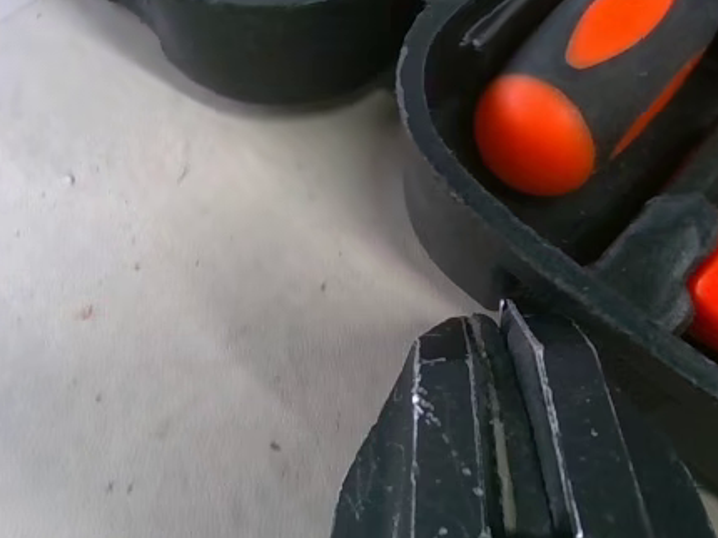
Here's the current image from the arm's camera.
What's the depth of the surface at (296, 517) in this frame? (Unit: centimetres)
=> 9.6
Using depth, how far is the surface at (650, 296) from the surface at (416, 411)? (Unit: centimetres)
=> 4.5
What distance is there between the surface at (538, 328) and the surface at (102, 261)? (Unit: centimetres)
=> 7.7
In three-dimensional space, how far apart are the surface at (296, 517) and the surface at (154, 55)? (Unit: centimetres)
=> 9.8
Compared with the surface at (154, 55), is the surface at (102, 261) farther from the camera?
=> No.
